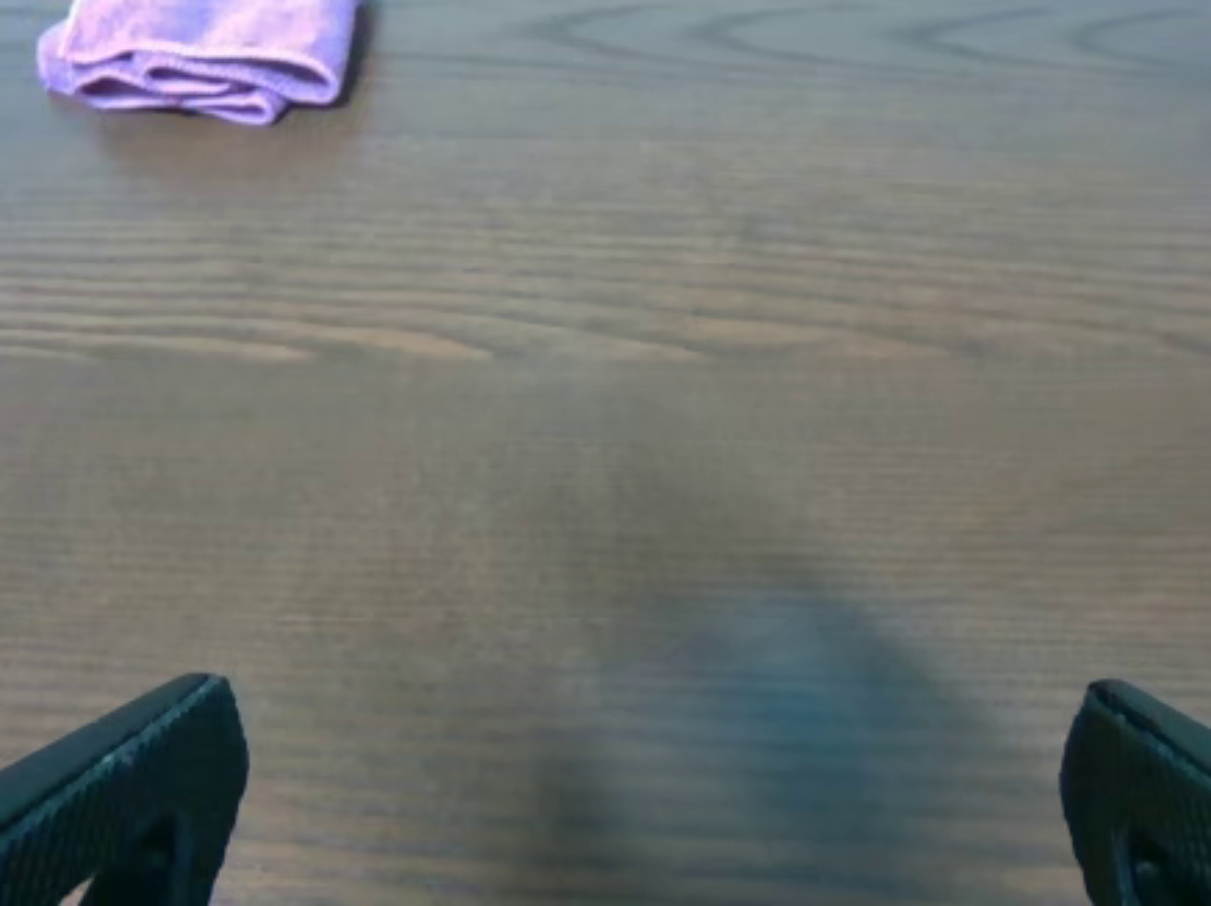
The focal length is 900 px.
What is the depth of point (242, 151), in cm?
39.6
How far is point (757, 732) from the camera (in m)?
0.224
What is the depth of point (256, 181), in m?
0.381
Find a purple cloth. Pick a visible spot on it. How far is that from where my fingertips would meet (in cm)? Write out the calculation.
Where the fingertips would meet: at (639, 728), depth ≈ 9.5 cm
Purple cloth: at (206, 31), depth ≈ 40.2 cm
Forward = object depth - fingertip depth = 40.2 - 9.5 = 30.7 cm
Right of the fingertips ≈ -19.8 cm
Down from the fingertips ≈ -20.4 cm
Total distance = √(forward² + right² + down²) = √(30.7² + (-19.8)² + (-20.4)²) = 41.8 cm
